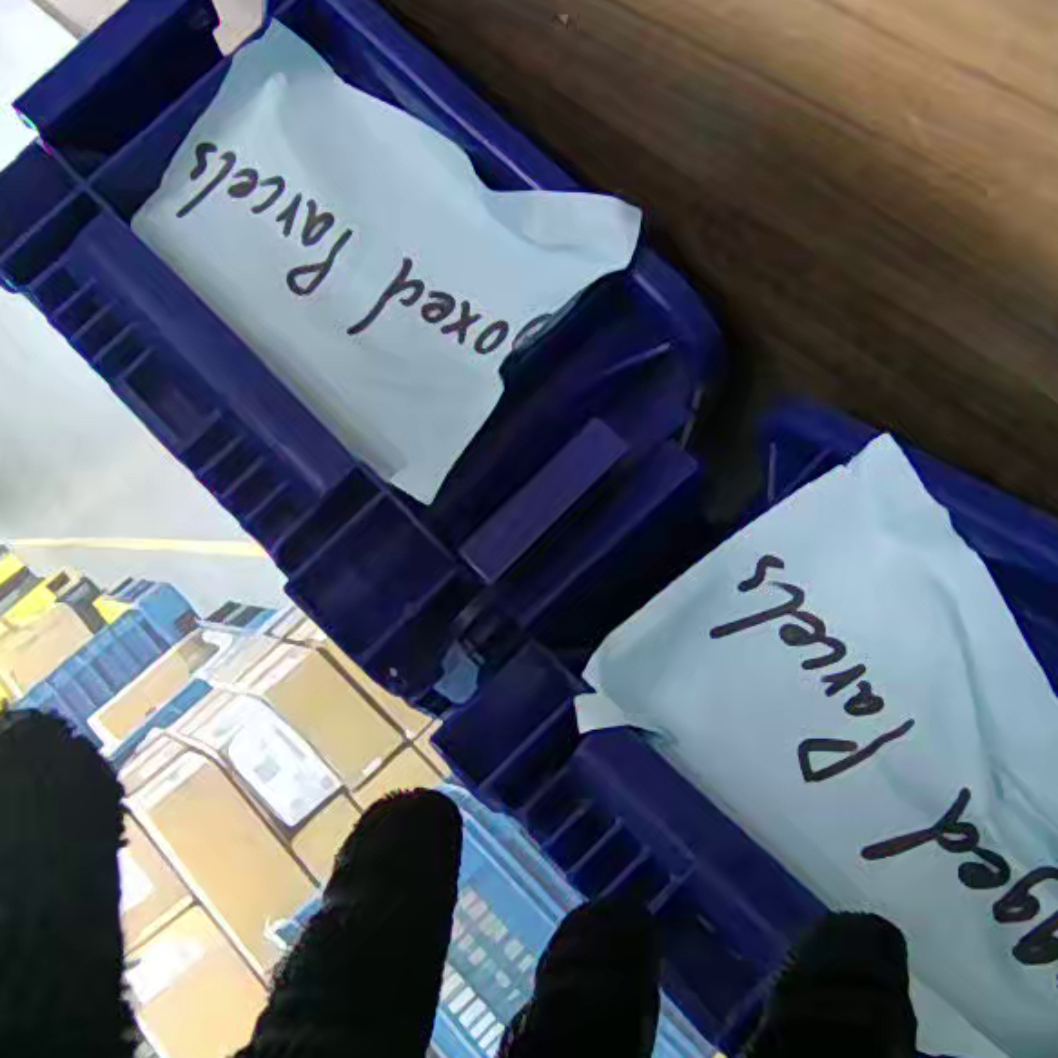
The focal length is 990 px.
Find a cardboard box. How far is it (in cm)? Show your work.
Location: (238, 866)
Endpoints: (190, 887), (271, 828)
Size in the image = √((271 − 190)² + (887 − 828)²) = 100 px
Actual size ≈ 5.3 cm
Distance = focal length × actual size ÷ size in the image = 990 × 5.3 ÷ 100 = 52.5 cm
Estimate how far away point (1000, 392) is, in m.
0.219
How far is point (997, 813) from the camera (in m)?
0.203
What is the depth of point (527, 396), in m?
0.273
